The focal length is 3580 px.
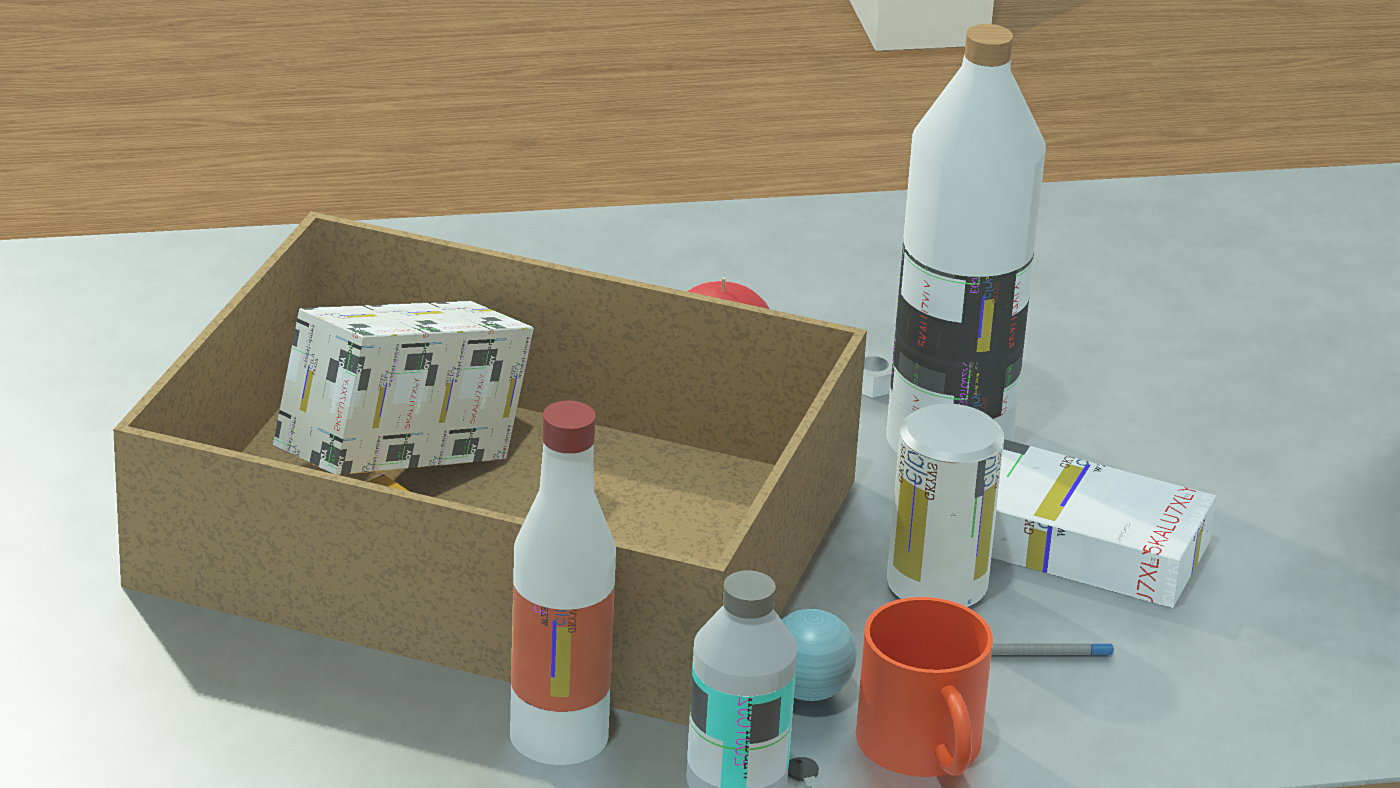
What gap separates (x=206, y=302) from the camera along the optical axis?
2589mm

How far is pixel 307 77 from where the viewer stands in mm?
4859

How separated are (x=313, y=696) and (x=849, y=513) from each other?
40.5cm

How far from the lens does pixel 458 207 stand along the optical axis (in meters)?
4.58

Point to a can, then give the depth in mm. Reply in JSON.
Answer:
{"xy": [945, 504], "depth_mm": 2257}

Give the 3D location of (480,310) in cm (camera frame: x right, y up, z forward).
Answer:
(-14.8, 5.6, 241.0)

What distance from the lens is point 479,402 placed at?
7.804ft

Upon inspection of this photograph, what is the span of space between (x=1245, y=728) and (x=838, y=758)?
258mm

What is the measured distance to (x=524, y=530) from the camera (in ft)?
6.86

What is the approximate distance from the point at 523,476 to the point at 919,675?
15.68 inches

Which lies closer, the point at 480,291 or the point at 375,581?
the point at 375,581

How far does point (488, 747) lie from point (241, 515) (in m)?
0.22

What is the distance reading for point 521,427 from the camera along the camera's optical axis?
2462 millimetres

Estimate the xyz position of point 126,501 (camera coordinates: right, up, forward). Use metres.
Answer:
(-0.360, -0.068, 2.249)

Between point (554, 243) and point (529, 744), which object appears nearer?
point (529, 744)

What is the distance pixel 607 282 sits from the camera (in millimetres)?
2407

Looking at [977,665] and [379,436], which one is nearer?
[977,665]

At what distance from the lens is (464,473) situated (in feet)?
7.91
